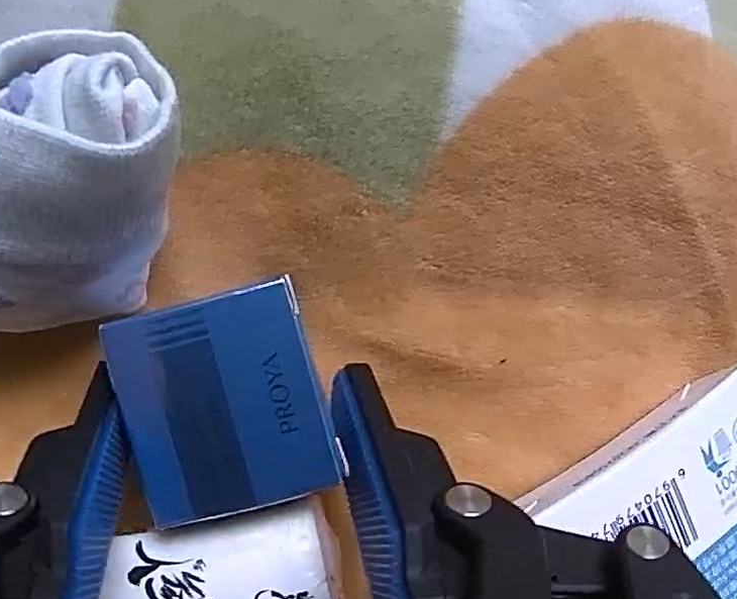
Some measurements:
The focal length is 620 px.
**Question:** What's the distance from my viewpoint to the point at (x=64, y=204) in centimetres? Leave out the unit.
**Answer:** 8.8

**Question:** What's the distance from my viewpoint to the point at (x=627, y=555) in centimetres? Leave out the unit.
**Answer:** 7.3

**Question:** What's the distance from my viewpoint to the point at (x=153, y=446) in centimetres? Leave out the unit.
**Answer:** 9.4

